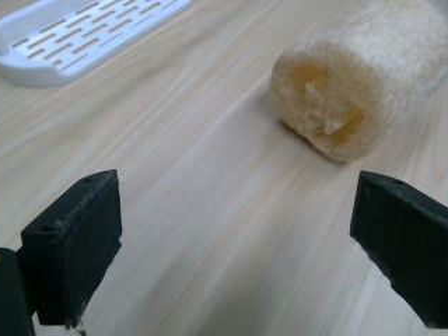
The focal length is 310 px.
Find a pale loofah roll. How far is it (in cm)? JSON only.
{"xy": [359, 74], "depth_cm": 12.2}
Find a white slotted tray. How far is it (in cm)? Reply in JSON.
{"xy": [49, 41], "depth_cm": 21.1}
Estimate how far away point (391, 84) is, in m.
0.123
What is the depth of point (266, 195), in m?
0.155
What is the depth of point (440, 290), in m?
0.066
